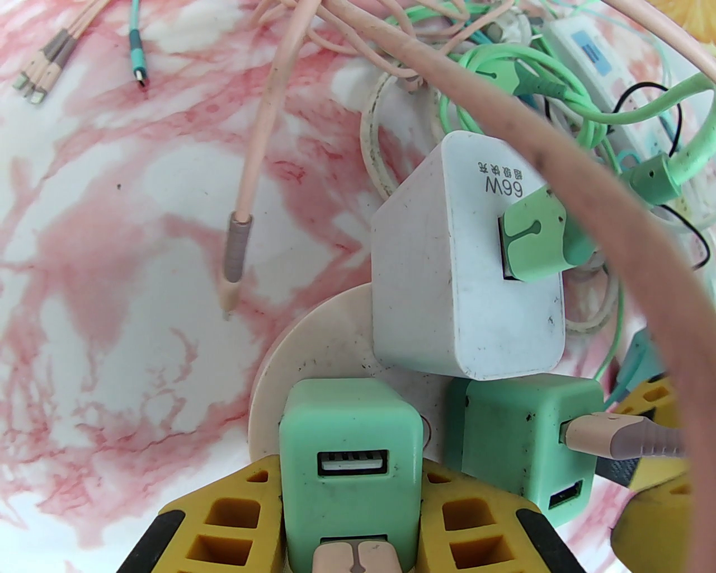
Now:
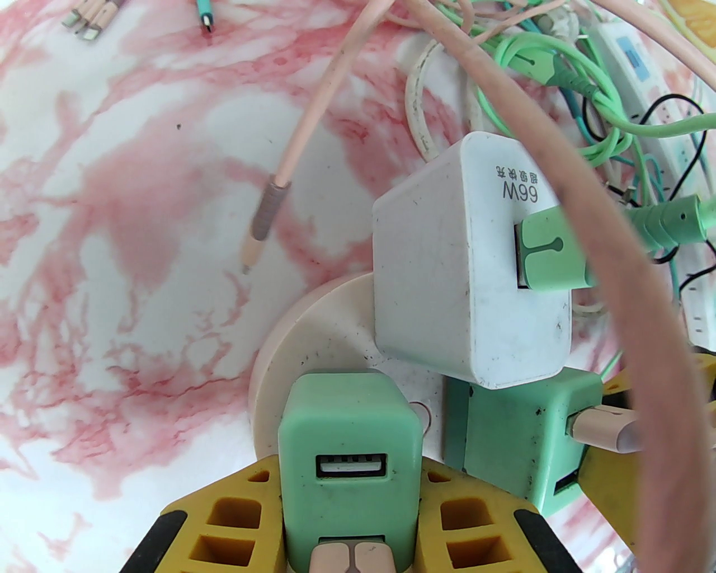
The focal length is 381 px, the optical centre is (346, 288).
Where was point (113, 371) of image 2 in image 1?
[81, 429]
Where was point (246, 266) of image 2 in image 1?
[192, 321]
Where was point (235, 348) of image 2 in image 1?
[189, 403]
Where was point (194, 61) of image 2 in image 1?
[131, 118]
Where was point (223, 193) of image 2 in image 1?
[164, 251]
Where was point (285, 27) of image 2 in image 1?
[217, 71]
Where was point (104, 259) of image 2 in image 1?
[62, 322]
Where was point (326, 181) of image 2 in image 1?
[264, 228]
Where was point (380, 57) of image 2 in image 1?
[314, 90]
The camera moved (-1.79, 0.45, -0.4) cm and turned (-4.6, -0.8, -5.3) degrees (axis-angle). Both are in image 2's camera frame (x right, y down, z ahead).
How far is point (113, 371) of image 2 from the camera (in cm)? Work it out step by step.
Same point in image 1: (81, 429)
Lens distortion: too large to triangulate
Depth by eye: about 11.8 cm
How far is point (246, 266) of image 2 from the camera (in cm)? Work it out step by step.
Same point in image 1: (192, 321)
Lens distortion: too large to triangulate
Depth by eye: about 13.1 cm
